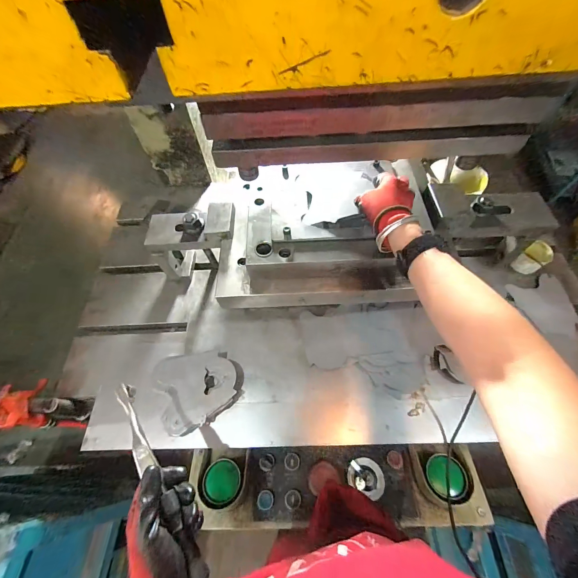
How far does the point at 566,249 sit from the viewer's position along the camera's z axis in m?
1.659

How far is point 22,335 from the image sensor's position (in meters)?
1.924

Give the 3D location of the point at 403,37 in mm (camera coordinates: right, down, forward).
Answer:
(54, -118, 132)

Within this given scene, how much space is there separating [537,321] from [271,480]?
640 mm

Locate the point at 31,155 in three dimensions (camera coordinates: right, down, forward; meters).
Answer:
(-1.888, -0.982, 2.065)

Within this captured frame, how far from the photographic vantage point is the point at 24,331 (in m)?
1.947

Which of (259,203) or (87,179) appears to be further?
(87,179)

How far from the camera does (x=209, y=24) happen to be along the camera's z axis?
126mm

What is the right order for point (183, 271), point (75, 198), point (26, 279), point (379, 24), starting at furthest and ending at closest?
1. point (75, 198)
2. point (26, 279)
3. point (183, 271)
4. point (379, 24)

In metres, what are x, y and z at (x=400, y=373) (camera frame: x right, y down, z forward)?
(0.209, 0.158, 0.530)

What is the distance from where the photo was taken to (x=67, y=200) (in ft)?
7.039

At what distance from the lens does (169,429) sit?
49.6 cm

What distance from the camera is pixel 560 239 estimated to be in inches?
67.38

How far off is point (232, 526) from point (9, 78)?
63.7 cm

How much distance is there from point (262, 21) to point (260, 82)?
25mm

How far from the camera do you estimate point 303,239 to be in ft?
1.563

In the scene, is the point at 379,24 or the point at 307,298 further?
the point at 307,298

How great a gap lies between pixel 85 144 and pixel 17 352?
1.625m

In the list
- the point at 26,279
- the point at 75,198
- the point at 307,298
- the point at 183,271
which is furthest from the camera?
the point at 75,198

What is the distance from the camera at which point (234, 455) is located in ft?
1.874

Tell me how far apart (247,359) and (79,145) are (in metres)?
2.589

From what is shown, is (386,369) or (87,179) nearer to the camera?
(386,369)

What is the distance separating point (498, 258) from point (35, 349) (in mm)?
2720
